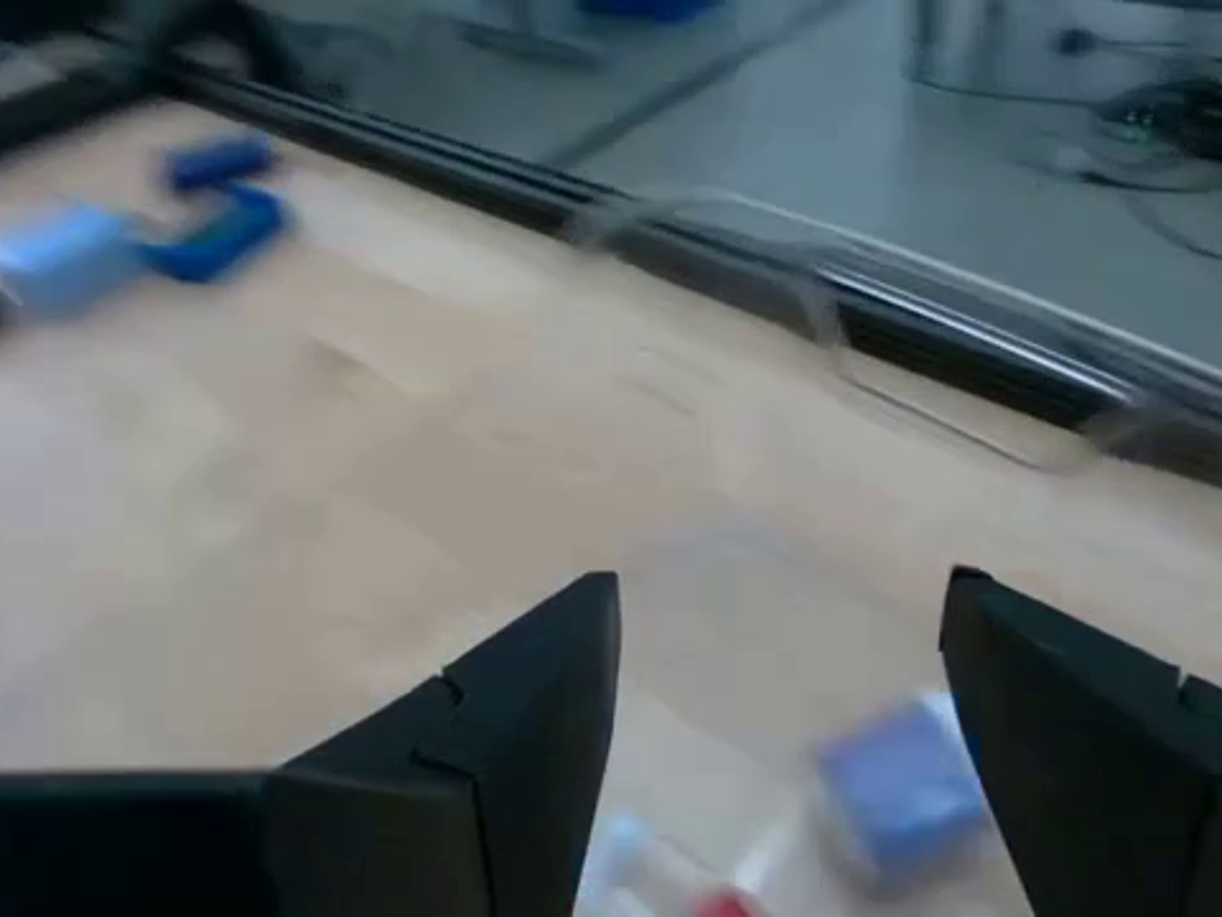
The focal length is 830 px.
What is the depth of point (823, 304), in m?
0.335
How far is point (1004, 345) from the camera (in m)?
0.295
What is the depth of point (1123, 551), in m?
0.248
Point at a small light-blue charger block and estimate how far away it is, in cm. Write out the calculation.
Pixel: (64, 258)
Edge pixels: (43, 219), (80, 311)
Size in the image = √((80 - 43)² + (311 - 219)²) = 99 px
Physical size ≈ 4.8 cm
Depth = focal length · physical size / size in the image = 830 · 4.8 / 99 = 40.2 cm
